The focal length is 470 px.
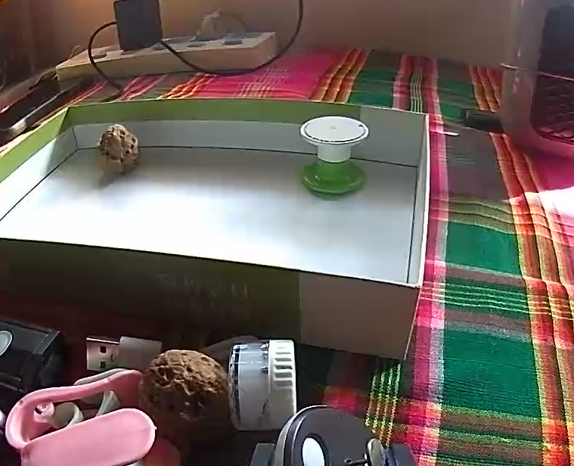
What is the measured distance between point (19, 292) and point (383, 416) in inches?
6.65

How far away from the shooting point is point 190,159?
0.932 feet

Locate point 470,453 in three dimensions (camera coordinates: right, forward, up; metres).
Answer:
(0.057, 0.125, -0.067)

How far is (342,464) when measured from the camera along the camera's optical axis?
9.8cm

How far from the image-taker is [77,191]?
268mm

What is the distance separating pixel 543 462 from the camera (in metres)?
0.12

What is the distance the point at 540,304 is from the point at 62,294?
20.4 centimetres

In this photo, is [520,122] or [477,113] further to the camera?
[477,113]

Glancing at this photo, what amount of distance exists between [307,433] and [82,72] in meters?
0.52

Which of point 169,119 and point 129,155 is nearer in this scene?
point 129,155

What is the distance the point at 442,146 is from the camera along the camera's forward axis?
30.0 centimetres

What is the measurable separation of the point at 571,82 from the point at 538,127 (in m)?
0.04

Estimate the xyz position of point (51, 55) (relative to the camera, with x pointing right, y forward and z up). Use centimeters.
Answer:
(-36.4, 62.9, 29.6)

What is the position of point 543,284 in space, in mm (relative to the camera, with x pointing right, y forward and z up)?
(114, 185, -18)

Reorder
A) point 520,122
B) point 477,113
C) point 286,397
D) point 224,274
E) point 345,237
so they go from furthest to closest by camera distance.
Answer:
point 477,113, point 520,122, point 345,237, point 224,274, point 286,397

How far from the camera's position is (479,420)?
5.28 inches

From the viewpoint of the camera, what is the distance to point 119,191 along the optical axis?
10.33 inches

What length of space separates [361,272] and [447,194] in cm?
8.9

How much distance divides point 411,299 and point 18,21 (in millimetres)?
695

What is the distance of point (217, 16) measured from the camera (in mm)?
486

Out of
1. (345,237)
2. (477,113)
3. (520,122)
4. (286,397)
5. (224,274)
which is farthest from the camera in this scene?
(477,113)

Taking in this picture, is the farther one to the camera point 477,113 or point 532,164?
point 477,113

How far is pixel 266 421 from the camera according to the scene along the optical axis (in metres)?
0.12
